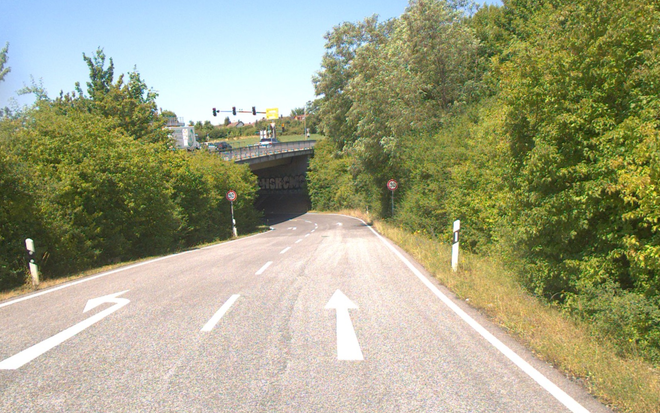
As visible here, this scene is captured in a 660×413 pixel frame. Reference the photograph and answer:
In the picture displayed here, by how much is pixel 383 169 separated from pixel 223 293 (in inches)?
1242

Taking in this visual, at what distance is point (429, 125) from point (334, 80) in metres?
9.26

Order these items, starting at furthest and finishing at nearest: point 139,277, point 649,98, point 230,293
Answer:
1. point 139,277
2. point 230,293
3. point 649,98

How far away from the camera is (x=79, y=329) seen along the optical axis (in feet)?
25.6

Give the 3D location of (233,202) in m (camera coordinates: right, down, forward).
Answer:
(-6.05, -0.26, 40.46)

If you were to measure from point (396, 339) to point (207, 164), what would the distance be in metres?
31.0

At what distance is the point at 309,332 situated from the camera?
7.75 meters

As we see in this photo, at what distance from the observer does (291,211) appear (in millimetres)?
72172

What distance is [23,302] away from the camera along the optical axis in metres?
9.91

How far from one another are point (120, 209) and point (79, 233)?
3868 mm

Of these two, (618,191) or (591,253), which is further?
(591,253)

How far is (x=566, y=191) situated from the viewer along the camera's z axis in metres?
9.10

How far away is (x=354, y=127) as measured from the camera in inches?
1436

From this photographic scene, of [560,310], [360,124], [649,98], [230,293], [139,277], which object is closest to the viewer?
[649,98]

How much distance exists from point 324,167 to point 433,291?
198 feet

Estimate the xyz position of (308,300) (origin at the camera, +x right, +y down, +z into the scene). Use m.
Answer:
(-0.33, 1.39, 10.09)

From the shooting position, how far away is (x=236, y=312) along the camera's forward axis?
29.7ft

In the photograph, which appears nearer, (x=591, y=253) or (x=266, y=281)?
(x=591, y=253)

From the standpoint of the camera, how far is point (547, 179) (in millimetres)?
8751

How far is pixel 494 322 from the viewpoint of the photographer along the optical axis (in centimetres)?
814

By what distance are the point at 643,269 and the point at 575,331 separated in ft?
3.30

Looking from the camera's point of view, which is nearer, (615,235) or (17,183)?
(615,235)

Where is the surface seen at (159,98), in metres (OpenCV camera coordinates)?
(-8.70, -5.25, 32.90)
